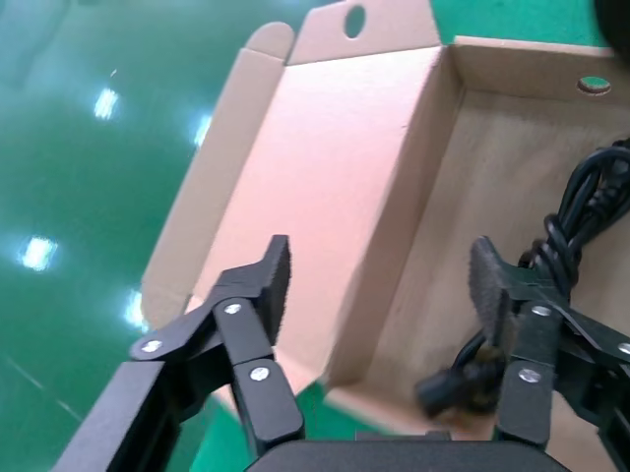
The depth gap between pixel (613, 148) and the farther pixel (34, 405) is 20.2 cm.
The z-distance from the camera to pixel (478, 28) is 32.2 cm.
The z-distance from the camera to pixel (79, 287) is 44.4 cm.
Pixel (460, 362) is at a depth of 25.3 cm.
